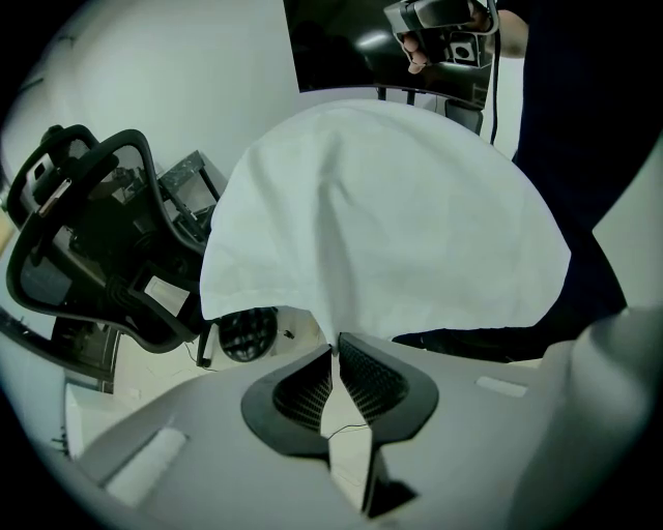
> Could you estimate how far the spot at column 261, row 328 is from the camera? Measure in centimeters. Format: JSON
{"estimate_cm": 66.1}
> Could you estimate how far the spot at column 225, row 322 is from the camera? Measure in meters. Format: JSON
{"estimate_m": 0.685}
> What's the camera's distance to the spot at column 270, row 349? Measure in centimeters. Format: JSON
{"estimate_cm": 63.5}
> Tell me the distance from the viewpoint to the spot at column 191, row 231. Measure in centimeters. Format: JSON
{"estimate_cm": 90.6}
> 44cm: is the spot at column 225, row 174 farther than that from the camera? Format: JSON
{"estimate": true}
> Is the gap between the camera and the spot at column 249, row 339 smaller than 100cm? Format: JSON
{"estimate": true}
